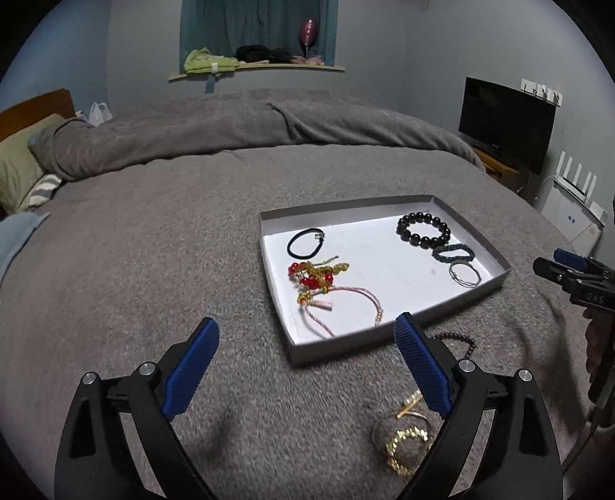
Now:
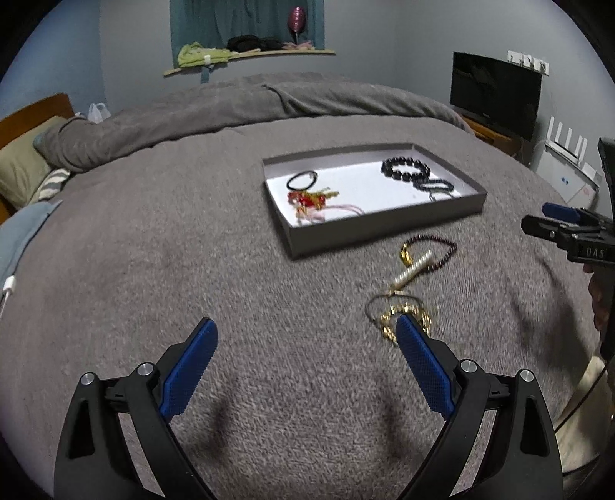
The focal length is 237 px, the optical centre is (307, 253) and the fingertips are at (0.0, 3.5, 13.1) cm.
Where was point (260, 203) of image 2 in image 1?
[254, 272]
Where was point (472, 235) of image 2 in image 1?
[491, 326]
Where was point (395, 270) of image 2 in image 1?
[408, 385]
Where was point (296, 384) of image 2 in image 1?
out of view
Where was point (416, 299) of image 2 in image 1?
[426, 420]
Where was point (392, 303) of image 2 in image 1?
[400, 427]
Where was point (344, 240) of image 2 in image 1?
[353, 347]
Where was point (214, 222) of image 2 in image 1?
[200, 294]
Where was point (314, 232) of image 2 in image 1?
[319, 346]
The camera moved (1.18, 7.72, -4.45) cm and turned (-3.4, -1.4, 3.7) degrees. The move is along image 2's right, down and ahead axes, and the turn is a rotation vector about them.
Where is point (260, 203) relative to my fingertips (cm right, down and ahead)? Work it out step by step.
In image 1: (254, 272)
Lens distortion: small
Corrected for the turn = (254, 272) rotated by (3.4, 1.4, -3.7) degrees = (261, 261)
Shift in y = 261 - 203 = 58 px
Pixels from centre = 261 - 253 = 8 px
Depth = (focal length * move down - pixels from centre * move ahead) / shift = (237 * 7.72 - 8 * (-4.45)) / 58 = (1829.64 - (-35.6)) / 58 = 1865.24 / 58 = 32.2 cm
Right of the camera ~ -6.6 cm
Down from the camera ~ -7.1 cm
Offset = (right, down, depth) - fingertips = (-6.6, -7.1, 32.2) - (0.0, 3.5, 13.1) = (-6.6, -10.6, 19.1) cm
Is that point where the fingertips would close? no
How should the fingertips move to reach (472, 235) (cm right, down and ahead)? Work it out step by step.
In image 1: (491, 326)
Lens distortion: too large to triangulate
Depth by eye ~ 24.1 cm
Right of the camera ~ 20.4 cm
Down from the camera ~ -2.2 cm
Offset = (right, down, depth) - fingertips = (20.4, -2.2, 24.1) - (0.0, 3.5, 13.1) = (20.4, -5.7, 11.0) cm
Is that point where the fingertips would close? no
